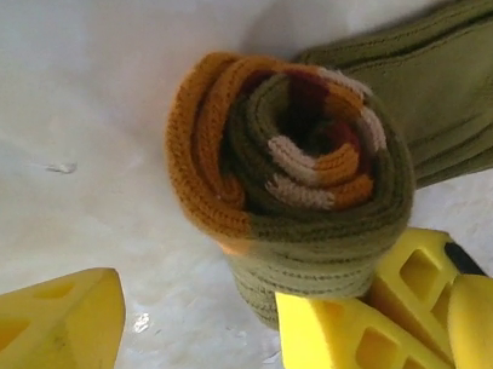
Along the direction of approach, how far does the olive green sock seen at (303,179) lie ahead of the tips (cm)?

0.8 cm

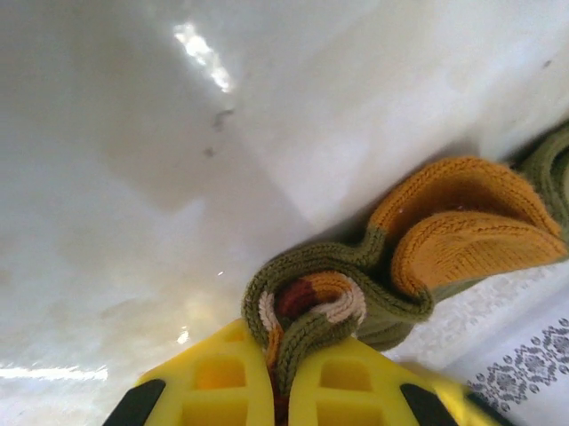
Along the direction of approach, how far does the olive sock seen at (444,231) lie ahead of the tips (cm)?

0.6 cm

